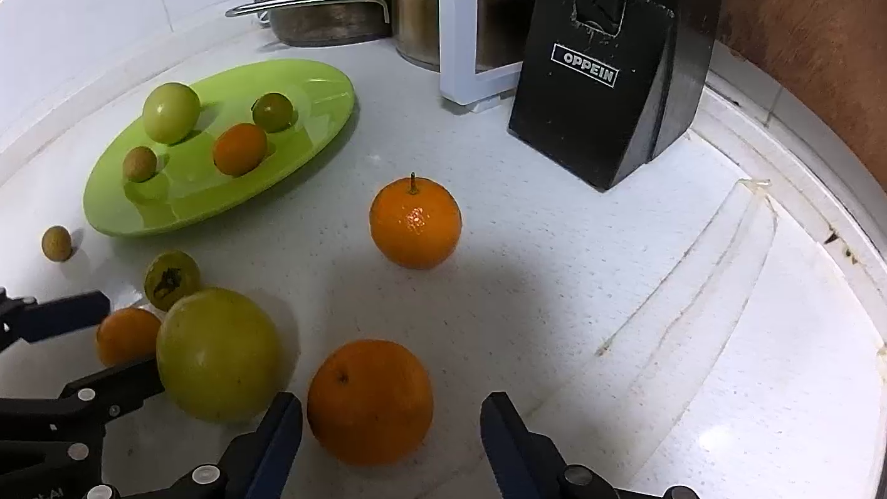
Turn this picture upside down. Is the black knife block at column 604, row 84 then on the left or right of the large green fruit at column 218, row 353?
Left
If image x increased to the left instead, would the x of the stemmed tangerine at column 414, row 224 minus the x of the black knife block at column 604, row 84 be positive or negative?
Positive
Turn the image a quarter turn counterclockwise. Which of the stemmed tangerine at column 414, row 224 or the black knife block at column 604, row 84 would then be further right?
The stemmed tangerine
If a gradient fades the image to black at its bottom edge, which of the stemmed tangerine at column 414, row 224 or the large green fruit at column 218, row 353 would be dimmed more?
The large green fruit
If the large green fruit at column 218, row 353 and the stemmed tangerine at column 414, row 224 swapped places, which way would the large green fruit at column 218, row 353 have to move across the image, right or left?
Right
